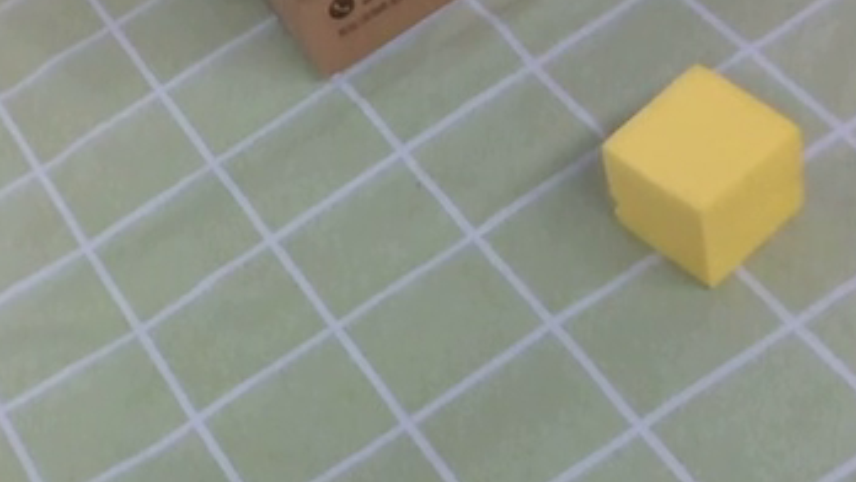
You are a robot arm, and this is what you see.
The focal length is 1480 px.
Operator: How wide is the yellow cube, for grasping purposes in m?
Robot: About 0.048 m.
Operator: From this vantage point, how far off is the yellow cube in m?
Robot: About 0.380 m.
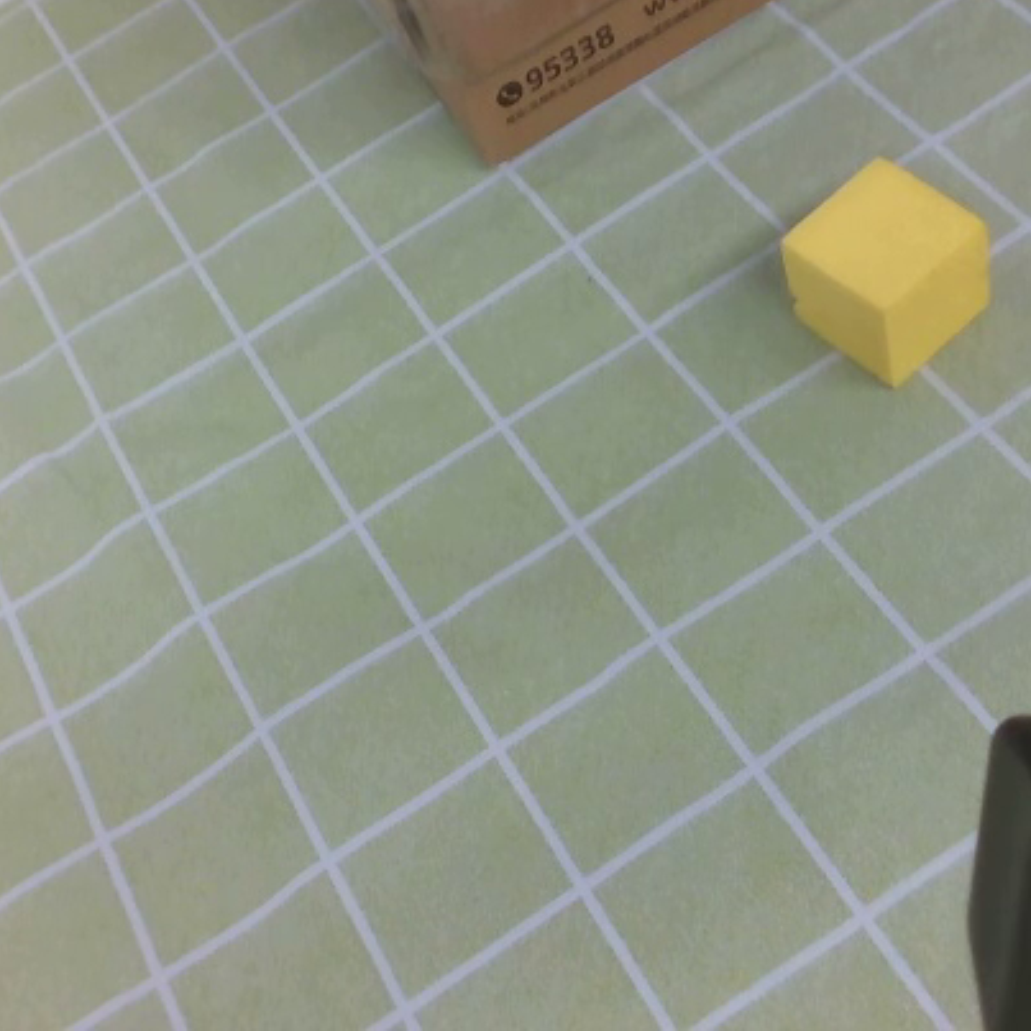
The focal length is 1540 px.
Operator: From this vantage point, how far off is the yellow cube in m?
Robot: About 0.380 m.
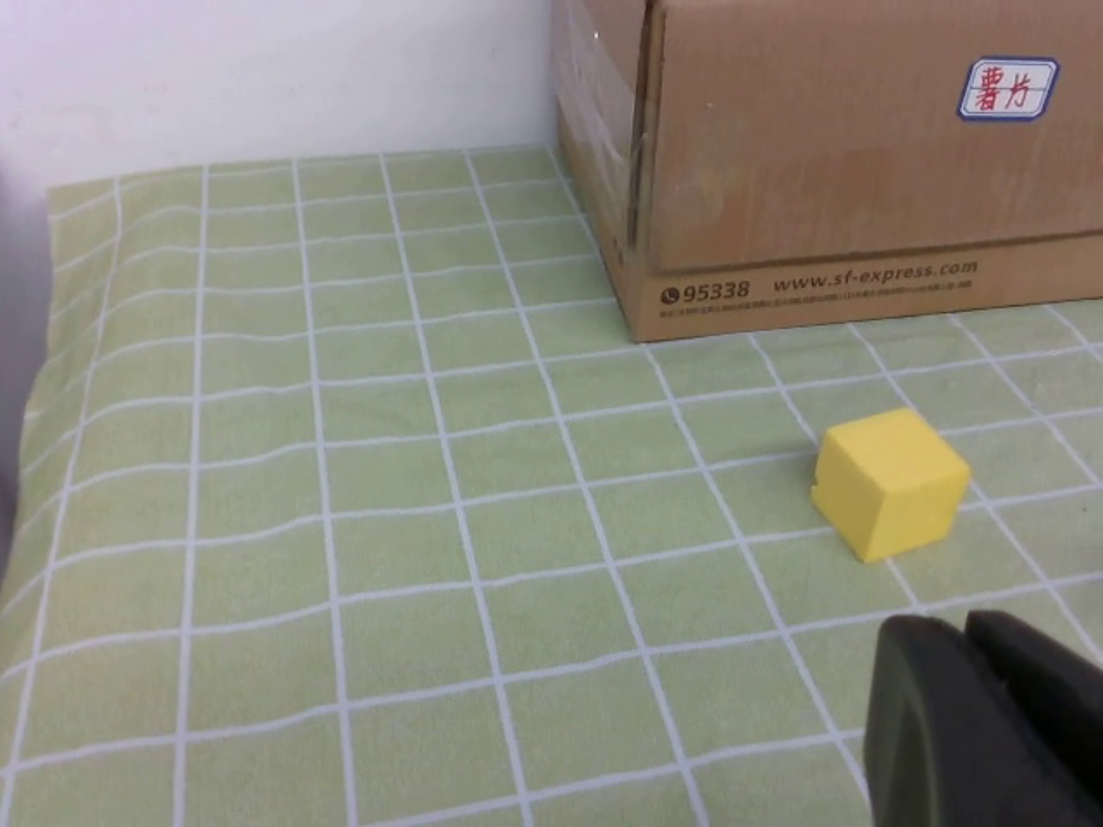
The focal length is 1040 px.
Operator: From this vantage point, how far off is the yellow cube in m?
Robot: About 0.352 m.
